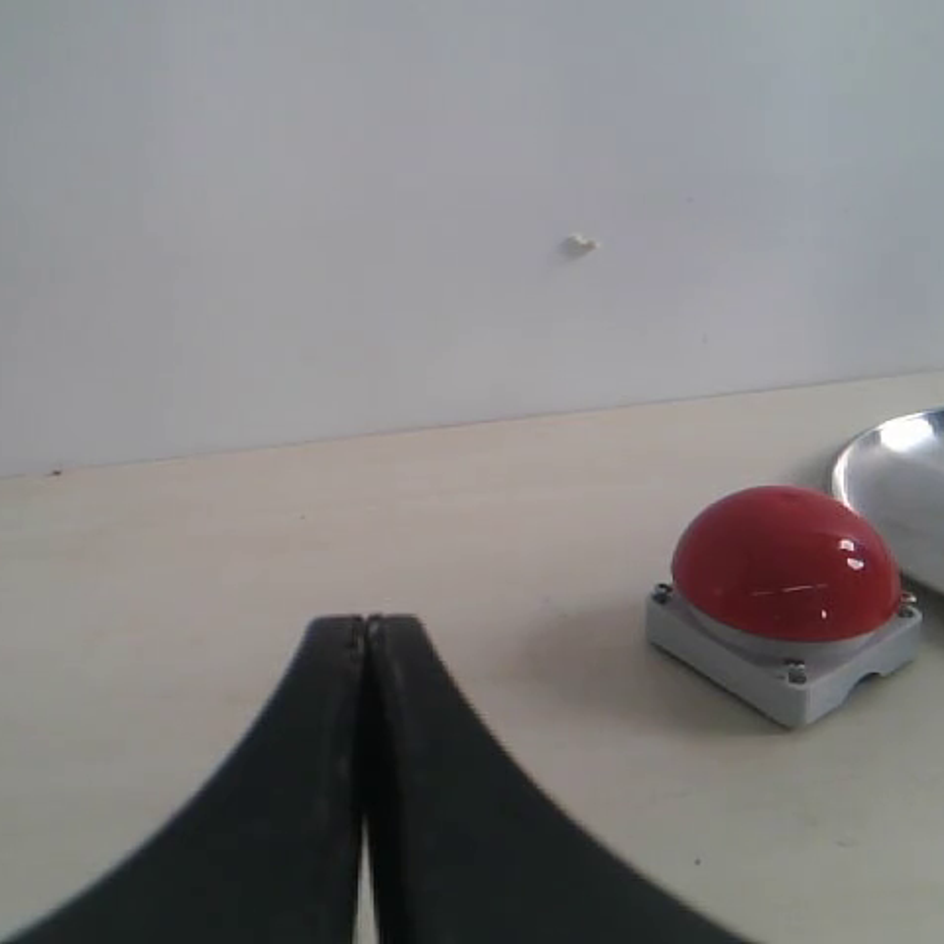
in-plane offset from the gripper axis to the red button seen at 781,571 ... Right: 6.7 inches, then down: 4.9 inches.
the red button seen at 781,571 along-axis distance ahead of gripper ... 10.0 inches.
